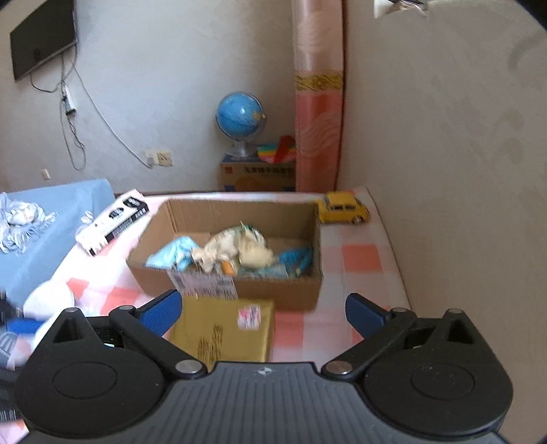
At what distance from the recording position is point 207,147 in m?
1.25

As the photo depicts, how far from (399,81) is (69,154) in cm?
184.2

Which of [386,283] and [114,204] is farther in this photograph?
[114,204]

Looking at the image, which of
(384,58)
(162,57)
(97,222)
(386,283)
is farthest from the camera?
(162,57)

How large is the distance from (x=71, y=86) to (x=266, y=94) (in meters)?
1.18

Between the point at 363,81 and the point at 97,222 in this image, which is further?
the point at 363,81

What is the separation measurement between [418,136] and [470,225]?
0.494 ft

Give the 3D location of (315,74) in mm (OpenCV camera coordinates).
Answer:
(149, -468, 634)

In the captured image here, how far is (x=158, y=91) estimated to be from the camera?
41.78 inches

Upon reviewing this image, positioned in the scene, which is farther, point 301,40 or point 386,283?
point 301,40

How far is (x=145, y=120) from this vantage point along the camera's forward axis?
1.16m

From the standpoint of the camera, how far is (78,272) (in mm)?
354

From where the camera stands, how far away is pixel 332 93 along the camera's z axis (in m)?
0.68

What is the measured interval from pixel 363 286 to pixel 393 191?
165 mm

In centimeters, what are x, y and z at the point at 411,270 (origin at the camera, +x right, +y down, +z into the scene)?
(19.2, 4.8, 29.2)

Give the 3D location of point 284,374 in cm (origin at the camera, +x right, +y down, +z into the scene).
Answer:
(0.5, 3.4, 5.4)

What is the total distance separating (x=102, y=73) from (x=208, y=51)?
628 mm

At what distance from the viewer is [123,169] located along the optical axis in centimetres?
136.6

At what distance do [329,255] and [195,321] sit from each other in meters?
0.22

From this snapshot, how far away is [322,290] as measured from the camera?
313 millimetres

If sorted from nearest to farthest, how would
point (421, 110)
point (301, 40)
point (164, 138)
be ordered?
point (421, 110) → point (301, 40) → point (164, 138)

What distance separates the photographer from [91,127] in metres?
1.17

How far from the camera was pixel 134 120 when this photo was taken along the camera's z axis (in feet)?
3.80
